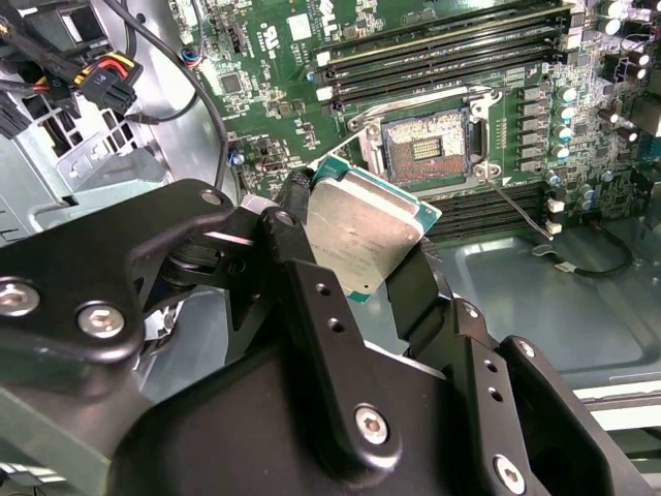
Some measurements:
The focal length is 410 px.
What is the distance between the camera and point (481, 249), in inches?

Point (481, 249) sits about 13.3 inches away.

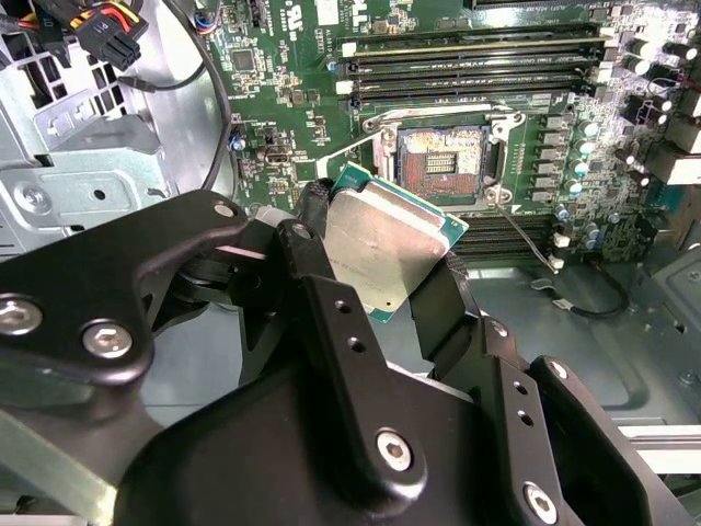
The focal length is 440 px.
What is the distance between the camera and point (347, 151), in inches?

Point (347, 151) sits about 11.5 inches away.

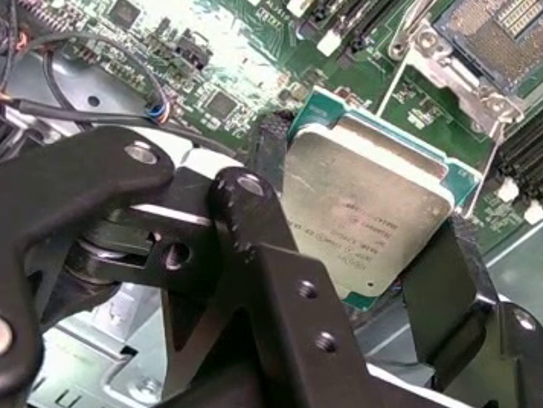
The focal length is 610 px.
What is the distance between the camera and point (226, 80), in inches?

Point (226, 80) sits about 11.3 inches away.

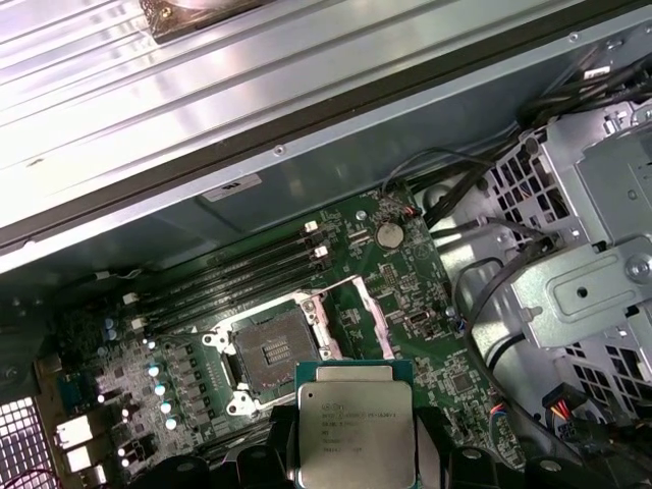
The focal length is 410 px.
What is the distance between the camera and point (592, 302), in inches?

Point (592, 302) sits about 8.9 inches away.

